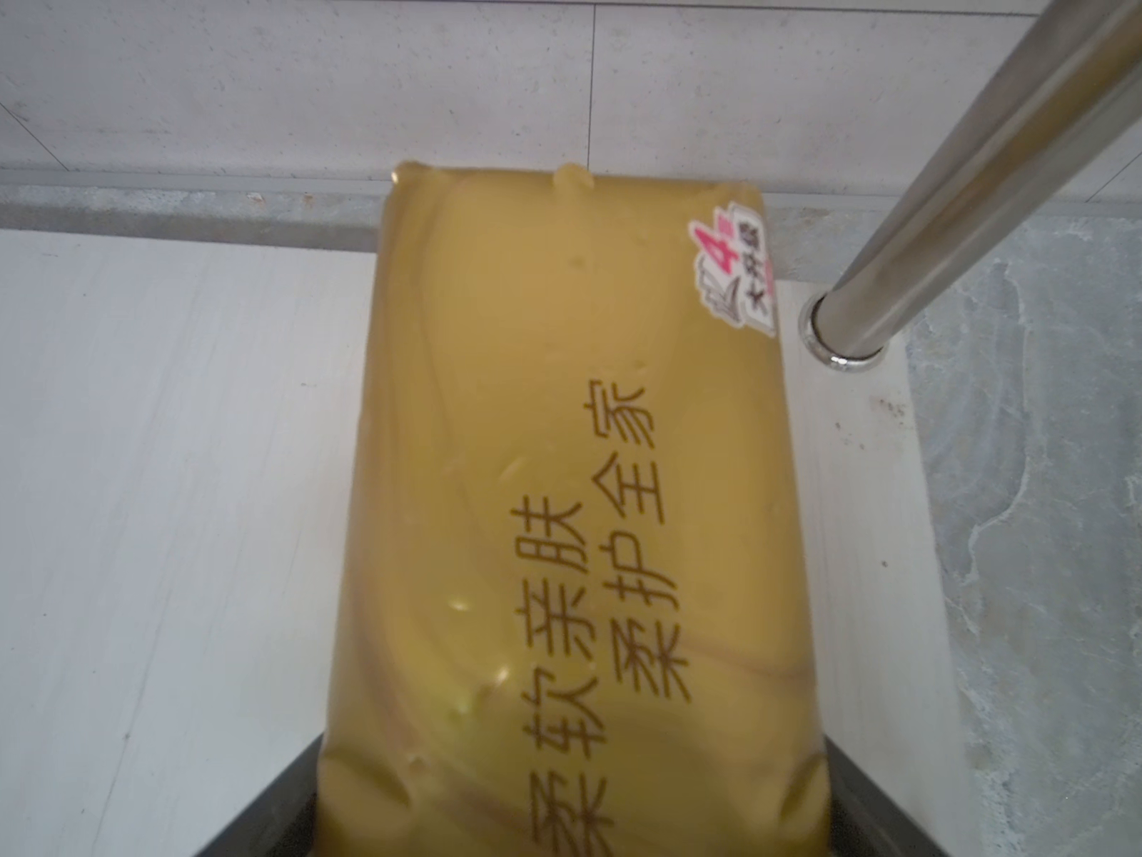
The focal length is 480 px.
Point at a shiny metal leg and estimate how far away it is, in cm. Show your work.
Position in the image: (981, 186)
Opposite edges: (973, 102), (1054, 192)
Apparent span = sqrt((1054 - 973)^2 + (192 - 102)^2) = 121 px
Real span: about 2.5 cm
Depth = focal length * real span / apparent span = 480 * 2.5 / 121 = 9.9 cm
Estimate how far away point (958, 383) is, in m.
0.238
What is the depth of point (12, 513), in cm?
15.6
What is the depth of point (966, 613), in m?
0.206
